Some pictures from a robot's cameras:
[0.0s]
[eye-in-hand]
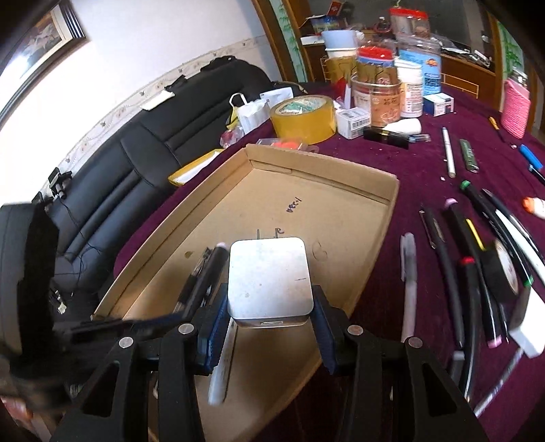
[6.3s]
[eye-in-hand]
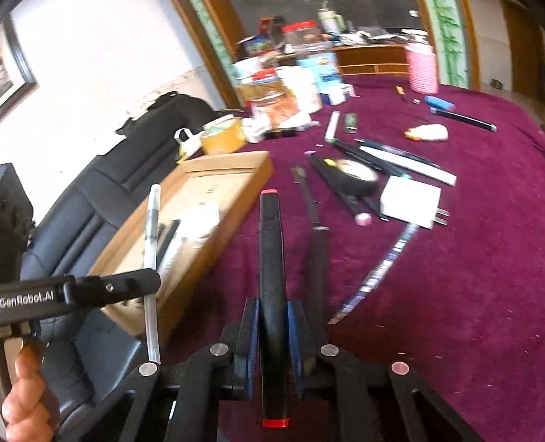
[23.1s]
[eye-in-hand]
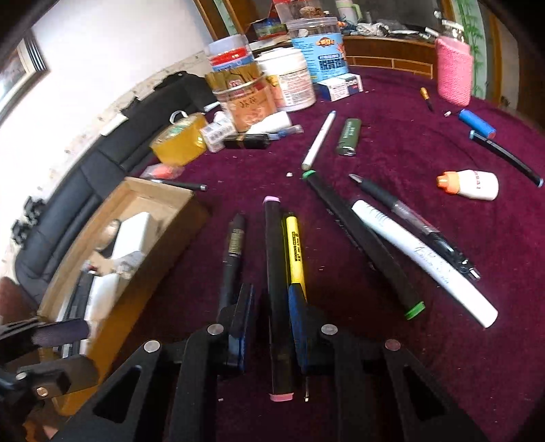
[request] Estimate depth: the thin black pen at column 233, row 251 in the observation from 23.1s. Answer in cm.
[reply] approximately 16 cm
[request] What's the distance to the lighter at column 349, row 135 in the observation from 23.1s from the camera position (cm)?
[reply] approximately 22 cm
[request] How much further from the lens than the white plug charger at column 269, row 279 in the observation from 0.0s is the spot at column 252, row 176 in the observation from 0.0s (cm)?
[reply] approximately 17 cm
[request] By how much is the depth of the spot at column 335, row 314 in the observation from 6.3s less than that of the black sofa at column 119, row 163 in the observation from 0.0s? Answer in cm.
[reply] 62 cm
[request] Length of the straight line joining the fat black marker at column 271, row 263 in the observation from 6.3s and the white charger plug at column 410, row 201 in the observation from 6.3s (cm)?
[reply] approximately 17 cm
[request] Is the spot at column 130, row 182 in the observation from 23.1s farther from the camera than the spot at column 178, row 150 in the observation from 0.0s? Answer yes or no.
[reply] no
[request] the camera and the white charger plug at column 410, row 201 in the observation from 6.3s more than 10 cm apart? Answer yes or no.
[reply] yes
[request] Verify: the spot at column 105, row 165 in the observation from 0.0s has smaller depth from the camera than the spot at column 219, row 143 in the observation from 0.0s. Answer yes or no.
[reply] yes
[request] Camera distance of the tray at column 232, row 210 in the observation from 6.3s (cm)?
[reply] approximately 28 cm
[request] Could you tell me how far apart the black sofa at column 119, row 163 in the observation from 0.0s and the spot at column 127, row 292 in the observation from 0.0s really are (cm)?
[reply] approximately 93 cm
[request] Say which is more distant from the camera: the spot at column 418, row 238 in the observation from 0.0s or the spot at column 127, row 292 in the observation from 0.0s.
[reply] the spot at column 127, row 292 in the observation from 0.0s
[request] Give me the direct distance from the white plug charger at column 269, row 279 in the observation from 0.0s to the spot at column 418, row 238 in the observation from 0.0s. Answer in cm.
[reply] approximately 15 cm
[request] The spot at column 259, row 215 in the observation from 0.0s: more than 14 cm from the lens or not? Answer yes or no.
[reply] yes
